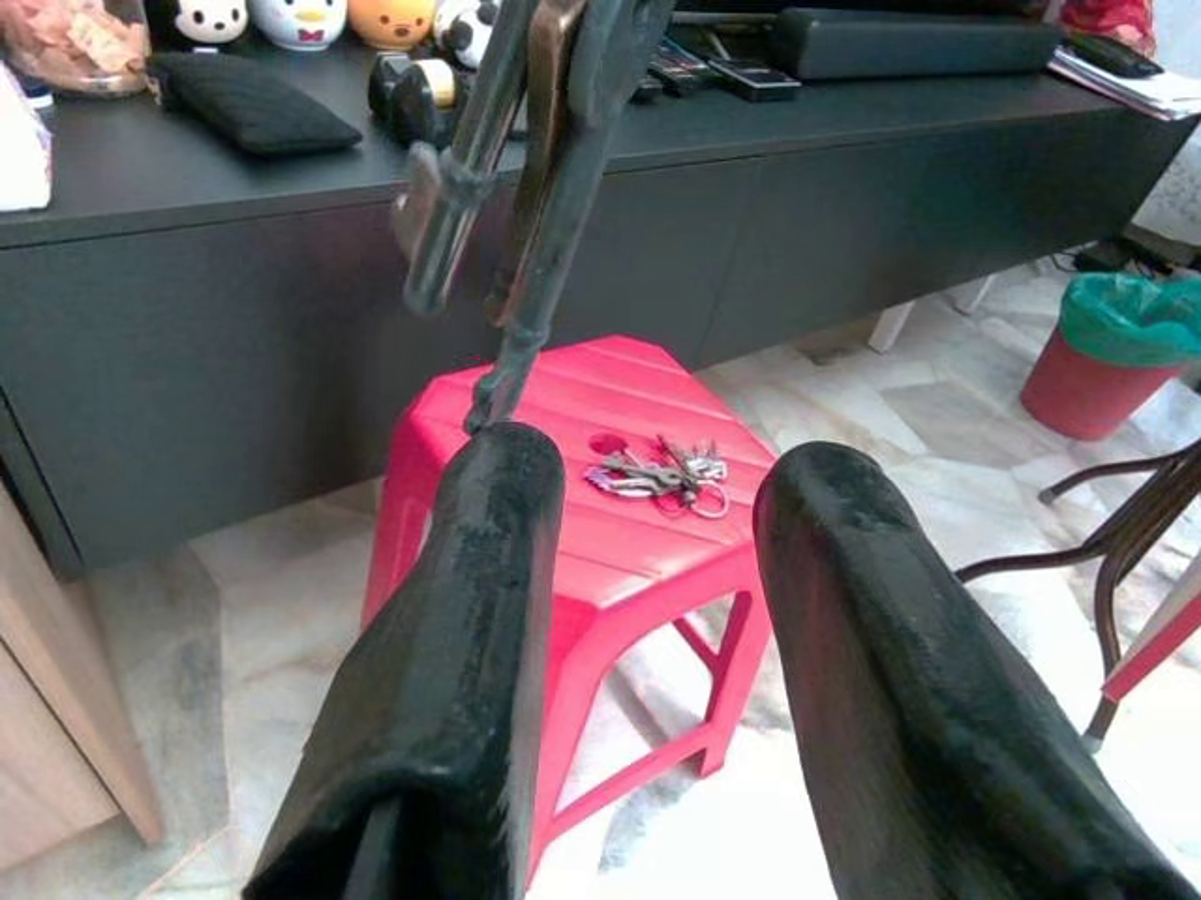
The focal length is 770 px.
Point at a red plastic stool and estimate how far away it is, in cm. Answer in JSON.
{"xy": [635, 567], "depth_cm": 53.5}
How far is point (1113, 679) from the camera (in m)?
0.783
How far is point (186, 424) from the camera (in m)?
0.655
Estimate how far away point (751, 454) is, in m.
0.653
